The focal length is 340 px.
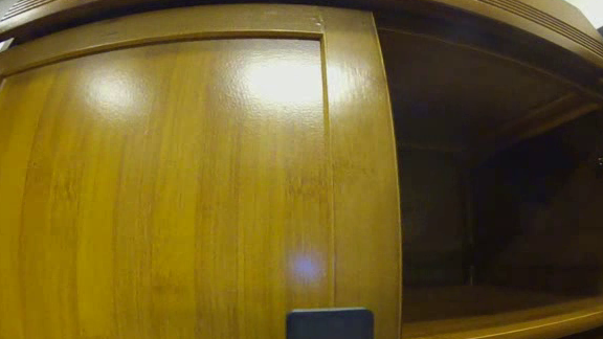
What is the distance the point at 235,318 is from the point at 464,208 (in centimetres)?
49.2

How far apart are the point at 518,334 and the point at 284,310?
14.5 cm

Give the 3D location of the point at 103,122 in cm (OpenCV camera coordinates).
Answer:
(-10.2, -3.4, 15.4)

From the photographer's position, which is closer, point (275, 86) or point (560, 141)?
point (275, 86)

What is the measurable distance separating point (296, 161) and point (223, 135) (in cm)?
3.8

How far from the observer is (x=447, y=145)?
488 mm

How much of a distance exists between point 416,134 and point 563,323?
34.6 centimetres

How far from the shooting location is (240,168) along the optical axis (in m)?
0.155

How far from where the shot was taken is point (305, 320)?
0.106 meters

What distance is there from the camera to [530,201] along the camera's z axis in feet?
1.185

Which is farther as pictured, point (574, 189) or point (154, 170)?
point (574, 189)

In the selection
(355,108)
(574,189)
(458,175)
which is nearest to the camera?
(355,108)

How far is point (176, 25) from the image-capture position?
17.7 centimetres

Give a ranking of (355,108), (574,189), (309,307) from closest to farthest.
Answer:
(309,307)
(355,108)
(574,189)

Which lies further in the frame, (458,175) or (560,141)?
(458,175)

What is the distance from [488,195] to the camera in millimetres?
462

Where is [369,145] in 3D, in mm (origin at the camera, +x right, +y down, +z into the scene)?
(33, -14, 163)

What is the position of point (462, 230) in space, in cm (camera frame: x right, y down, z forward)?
(27.0, 10.3, 50.7)

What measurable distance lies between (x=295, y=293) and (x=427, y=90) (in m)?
0.259

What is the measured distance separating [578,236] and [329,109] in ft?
1.046

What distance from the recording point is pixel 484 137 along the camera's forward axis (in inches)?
16.14

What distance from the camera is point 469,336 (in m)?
0.150

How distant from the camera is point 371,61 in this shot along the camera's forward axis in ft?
0.587
